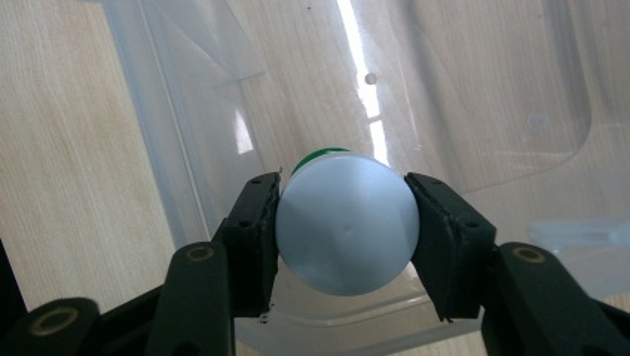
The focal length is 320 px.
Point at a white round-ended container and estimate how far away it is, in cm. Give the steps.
Pixel: (345, 232)
Edge pixels: (346, 152), (346, 295)
Size in pixels = 295 − 152 = 143 px
Actual size ≈ 3.9 cm
Distance = focal length × actual size ÷ size in pixels = 320 × 3.9 ÷ 143 = 8.7 cm
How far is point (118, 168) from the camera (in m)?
0.174
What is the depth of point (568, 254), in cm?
17.6
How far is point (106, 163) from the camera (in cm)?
17.4
